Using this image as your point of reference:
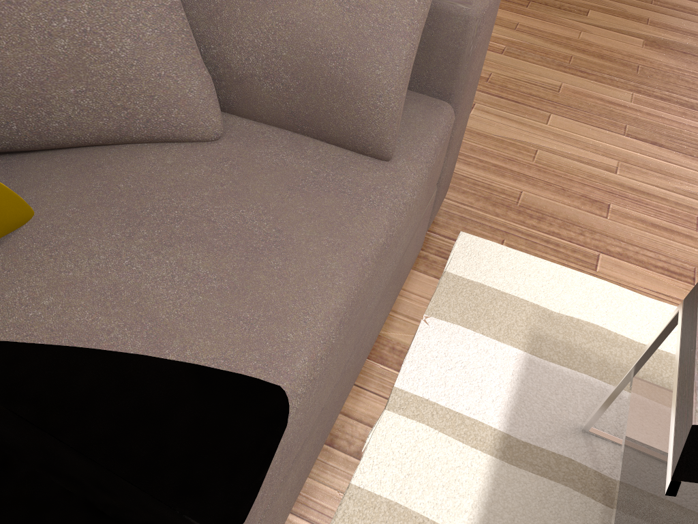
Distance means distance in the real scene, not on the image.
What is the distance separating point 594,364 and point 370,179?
2.80 ft

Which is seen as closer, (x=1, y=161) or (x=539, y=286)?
(x=1, y=161)

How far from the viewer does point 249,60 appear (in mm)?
1130

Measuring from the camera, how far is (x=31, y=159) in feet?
3.62

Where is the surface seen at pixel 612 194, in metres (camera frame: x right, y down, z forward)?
(0.91, -0.23, 2.08)

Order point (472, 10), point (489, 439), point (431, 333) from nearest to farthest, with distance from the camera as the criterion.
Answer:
1. point (472, 10)
2. point (489, 439)
3. point (431, 333)

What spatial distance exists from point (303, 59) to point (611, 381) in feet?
3.65

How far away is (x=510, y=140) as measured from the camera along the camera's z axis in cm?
224

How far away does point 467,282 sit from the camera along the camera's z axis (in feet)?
5.75

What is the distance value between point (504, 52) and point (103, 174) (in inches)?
82.3

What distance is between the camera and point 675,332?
1.69 m

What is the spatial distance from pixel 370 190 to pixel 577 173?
1265 millimetres

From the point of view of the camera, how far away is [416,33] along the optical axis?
3.66 feet

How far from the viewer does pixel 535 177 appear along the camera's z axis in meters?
2.11

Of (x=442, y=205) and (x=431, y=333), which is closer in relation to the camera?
(x=431, y=333)

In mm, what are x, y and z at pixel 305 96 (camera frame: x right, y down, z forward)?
(-83, -316, 1154)

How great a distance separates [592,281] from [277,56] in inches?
46.0

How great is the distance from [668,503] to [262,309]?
81cm

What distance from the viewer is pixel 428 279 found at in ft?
5.75

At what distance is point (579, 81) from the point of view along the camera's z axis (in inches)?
101

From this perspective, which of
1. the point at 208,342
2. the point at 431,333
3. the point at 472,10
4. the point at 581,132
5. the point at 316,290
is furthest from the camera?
the point at 581,132

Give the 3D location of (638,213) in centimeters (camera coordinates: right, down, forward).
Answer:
(97, -16, 203)

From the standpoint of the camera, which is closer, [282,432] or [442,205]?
[282,432]
